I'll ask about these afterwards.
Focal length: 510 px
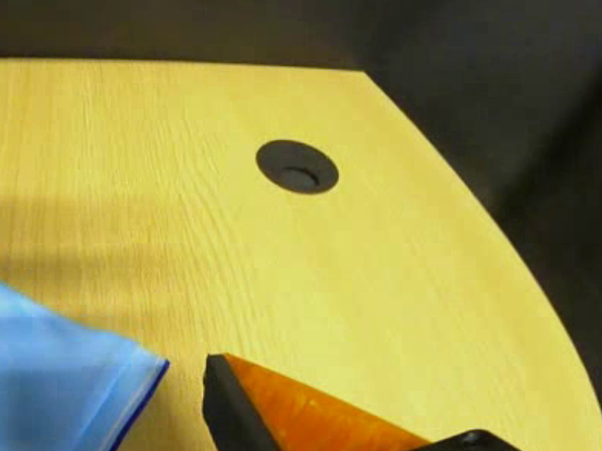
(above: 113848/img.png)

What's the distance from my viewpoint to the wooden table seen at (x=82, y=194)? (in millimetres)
246mm.

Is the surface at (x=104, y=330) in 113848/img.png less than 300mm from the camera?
Yes.

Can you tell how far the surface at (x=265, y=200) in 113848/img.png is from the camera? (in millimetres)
293mm.

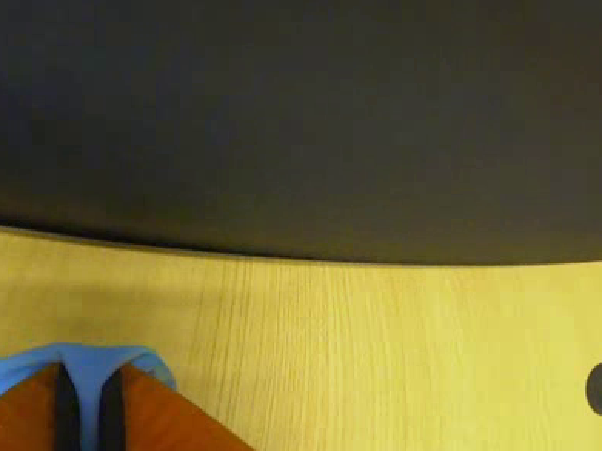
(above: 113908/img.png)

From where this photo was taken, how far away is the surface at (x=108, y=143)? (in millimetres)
236mm.

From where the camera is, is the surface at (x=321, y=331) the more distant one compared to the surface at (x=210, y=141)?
Yes.

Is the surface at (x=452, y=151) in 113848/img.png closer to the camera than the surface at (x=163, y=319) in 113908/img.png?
No.

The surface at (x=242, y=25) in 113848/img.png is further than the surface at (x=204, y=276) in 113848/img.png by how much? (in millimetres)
120mm.

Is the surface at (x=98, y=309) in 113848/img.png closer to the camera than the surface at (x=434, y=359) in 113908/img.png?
Yes.

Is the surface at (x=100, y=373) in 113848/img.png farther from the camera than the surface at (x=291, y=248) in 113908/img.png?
No.

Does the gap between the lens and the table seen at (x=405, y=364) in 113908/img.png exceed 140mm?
Yes.

